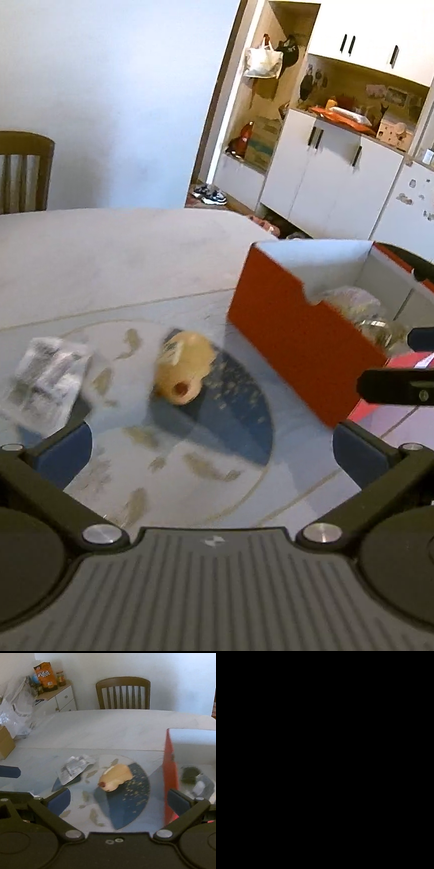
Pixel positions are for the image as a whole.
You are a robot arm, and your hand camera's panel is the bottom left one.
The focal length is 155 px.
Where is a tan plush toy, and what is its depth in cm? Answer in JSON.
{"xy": [116, 776], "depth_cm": 33.5}
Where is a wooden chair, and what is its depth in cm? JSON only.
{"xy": [122, 695], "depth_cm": 128.8}
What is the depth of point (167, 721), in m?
0.586
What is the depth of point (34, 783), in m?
0.392
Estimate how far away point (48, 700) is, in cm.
96.7
